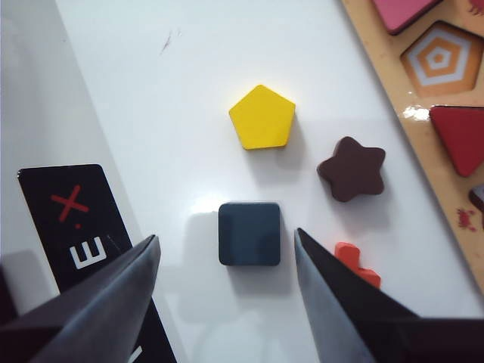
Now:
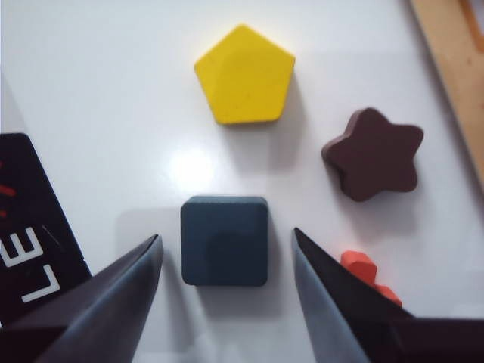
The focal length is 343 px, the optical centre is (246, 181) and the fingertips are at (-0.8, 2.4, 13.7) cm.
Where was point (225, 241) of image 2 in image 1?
[250, 230]
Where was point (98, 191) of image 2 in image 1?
[160, 201]
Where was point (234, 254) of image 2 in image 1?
[256, 240]
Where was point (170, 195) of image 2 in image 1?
[212, 203]
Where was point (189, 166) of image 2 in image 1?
[224, 181]
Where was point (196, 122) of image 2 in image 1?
[230, 150]
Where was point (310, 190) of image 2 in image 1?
[309, 196]
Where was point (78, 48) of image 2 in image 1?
[149, 101]
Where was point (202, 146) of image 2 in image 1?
[234, 166]
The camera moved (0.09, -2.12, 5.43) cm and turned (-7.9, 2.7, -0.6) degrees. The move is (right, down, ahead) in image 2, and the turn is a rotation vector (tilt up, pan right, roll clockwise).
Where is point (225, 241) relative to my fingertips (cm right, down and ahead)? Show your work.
Same point in image 1: (250, 230)
Lens distortion: small
With the camera's turn undone = (250, 230) rotated by (7.9, -2.7, 0.6) degrees = (234, 182)
Shift in y = 182 - 241 = -59 px
Pixels from centre = 182 - 181 = 1 px
Depth = (focal length · move down - pixels from centre · move ahead) / shift = (343 · (-2.12) - 1 · 5.43) / (-59) = (-727.16 - 5.43) / (-59) = -732.59 / (-59) = 12.4 cm
Right of the camera = (x - centre x) · depth / focal length = (225 - 246) · 12.4 / 343 = -0.8 cm
Down from the camera = (y - centre y) · depth / focal length = (241 - 181) · 12.4 / 343 = 2.2 cm
From the fingertips = (right, down, depth) - fingertips = (-0.8, 2.2, 12.4) - (-0.8, 2.4, 13.7) = (0.0, -0.2, -1.3) cm
Would closing now pinch that exact spot? yes
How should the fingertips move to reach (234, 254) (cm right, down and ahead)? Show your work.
Same point in image 1: (256, 240)
Lens distortion: small
With the camera's turn undone = (256, 240) rotated by (7.9, -2.7, 0.6) degrees = (239, 192)
Shift in y = 192 - 254 = -62 px
Pixels from centre = 192 - 181 = 11 px
Depth = (focal length · move down - pixels from centre · move ahead) / shift = (343 · (-2.12) - 11 · 5.43) / (-62) = (-727.16 - 59.73) / (-62) = -786.89 / (-62) = 12.7 cm
Right of the camera = (x - centre x) · depth / focal length = (234 - 246) · 12.7 / 343 = -0.4 cm
Down from the camera = (y - centre y) · depth / focal length = (254 - 181) · 12.7 / 343 = 2.7 cm
From the fingertips = (right, down, depth) - fingertips = (-0.4, 2.7, 12.7) - (-0.8, 2.4, 13.7) = (0.4, 0.3, -1.0) cm
Would closing now pinch that exact spot? yes
